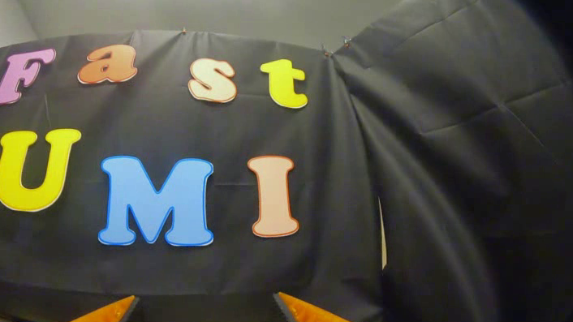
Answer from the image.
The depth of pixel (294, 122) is one hundred one centimetres.
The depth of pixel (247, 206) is seventy-eight centimetres.
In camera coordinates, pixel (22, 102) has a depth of fifty-six centimetres.
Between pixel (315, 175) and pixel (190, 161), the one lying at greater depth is pixel (315, 175).
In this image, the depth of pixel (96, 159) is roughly sixty-three centimetres.
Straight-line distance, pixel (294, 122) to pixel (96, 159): seventy-two centimetres.
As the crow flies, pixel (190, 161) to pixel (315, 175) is forty-four centimetres.
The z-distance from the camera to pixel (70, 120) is sixty-three centimetres.
